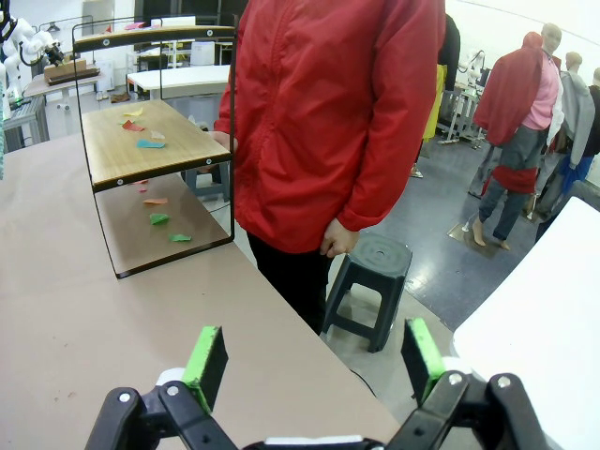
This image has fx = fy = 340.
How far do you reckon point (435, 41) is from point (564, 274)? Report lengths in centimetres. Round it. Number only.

58

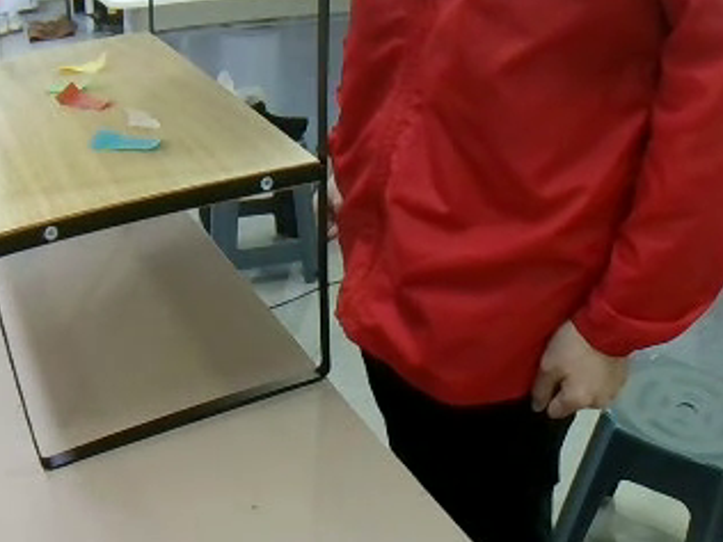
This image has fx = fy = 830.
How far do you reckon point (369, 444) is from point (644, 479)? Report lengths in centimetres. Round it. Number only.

84

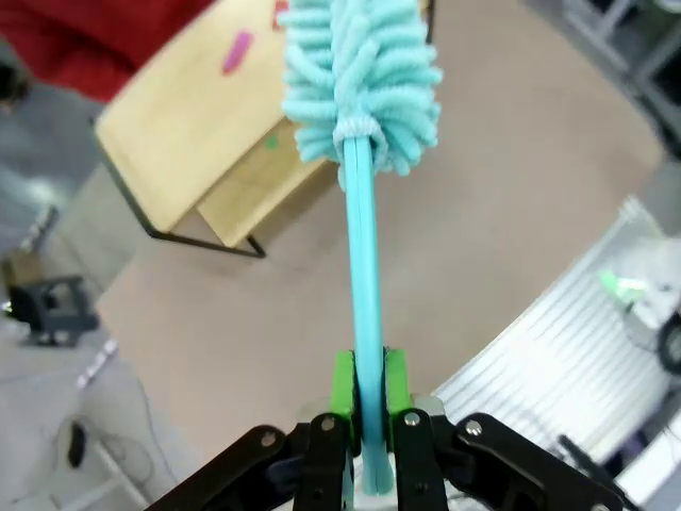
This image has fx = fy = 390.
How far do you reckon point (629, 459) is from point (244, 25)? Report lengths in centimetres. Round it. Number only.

117

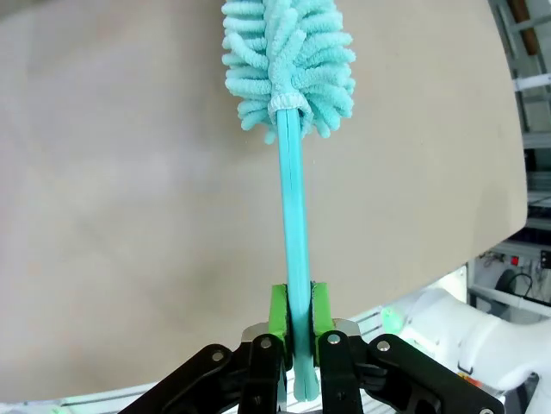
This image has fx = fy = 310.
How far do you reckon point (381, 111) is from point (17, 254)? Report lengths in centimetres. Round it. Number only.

41

